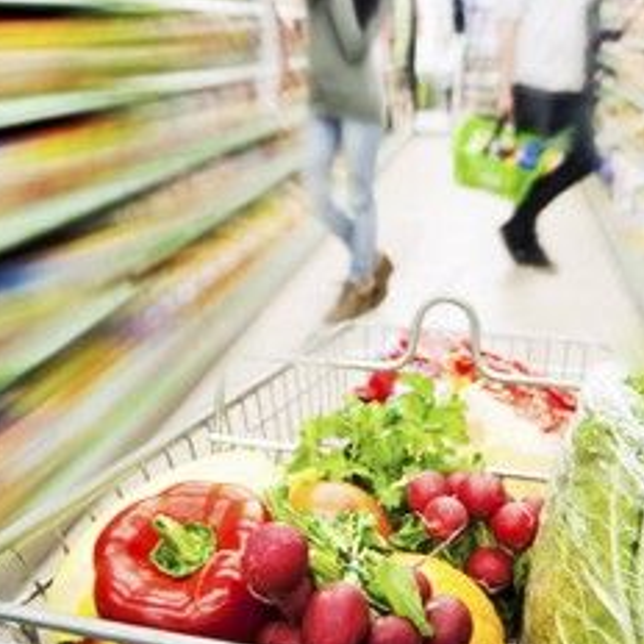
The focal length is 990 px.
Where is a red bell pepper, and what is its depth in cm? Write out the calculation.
Pixel: (181, 562)
Opposite edges: (95, 587), (265, 520)
Apparent size = √((265 - 95)² + (587 - 520)²) = 183 px
Physical size ≈ 9.0 cm
Distance from the camera = focal length × physical size / apparent size = 990 × 9.0 / 183 = 48.7 cm
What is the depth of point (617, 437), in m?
0.456
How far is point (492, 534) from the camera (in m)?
0.570
